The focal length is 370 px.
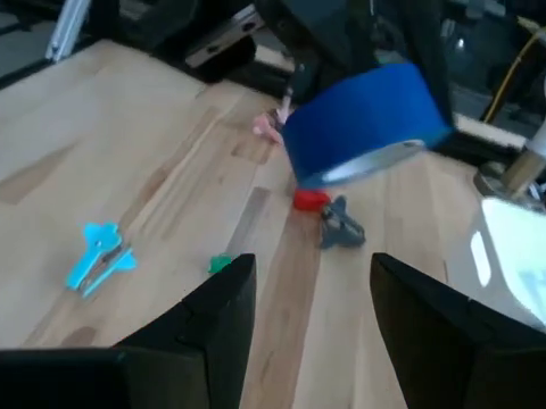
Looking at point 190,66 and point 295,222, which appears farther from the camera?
point 295,222

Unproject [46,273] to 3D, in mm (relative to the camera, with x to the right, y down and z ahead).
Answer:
(-172, 52, 281)

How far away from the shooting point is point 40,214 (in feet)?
1.046

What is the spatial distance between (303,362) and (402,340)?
21.4 centimetres

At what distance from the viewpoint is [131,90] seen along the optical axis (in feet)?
1.627

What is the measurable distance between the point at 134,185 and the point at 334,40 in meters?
0.287

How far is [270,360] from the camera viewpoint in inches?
10.71

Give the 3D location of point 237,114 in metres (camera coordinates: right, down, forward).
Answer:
(-0.049, -0.126, 0.513)

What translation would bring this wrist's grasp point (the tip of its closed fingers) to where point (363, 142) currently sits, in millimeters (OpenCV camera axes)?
(16, -39, 9)

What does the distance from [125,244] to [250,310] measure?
25.1 centimetres

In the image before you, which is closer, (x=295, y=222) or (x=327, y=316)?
(x=327, y=316)

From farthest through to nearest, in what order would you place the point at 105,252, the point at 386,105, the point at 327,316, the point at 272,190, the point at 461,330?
the point at 272,190 > the point at 327,316 > the point at 105,252 > the point at 386,105 > the point at 461,330

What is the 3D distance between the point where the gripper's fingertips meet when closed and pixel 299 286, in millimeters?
224

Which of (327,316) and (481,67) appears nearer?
(327,316)

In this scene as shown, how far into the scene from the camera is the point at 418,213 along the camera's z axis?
1.464 ft

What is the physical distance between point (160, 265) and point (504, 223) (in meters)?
0.333

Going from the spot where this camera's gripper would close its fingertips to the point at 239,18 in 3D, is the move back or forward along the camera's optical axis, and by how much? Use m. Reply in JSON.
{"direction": "forward", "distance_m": 0.048}

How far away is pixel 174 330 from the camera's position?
6.4 centimetres

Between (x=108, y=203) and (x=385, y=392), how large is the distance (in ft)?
0.938

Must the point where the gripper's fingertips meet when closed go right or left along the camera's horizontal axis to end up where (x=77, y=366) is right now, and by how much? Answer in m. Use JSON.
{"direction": "left", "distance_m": 0.032}

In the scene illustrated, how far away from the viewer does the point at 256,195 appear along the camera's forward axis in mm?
400

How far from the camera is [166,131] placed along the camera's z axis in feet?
1.471

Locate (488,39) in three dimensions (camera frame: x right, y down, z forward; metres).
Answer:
(1.536, -1.180, 2.555)

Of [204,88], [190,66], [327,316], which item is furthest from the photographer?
[204,88]

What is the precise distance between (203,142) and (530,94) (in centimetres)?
312.4

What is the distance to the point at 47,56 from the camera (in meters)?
0.507

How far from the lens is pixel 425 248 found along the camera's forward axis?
402 mm
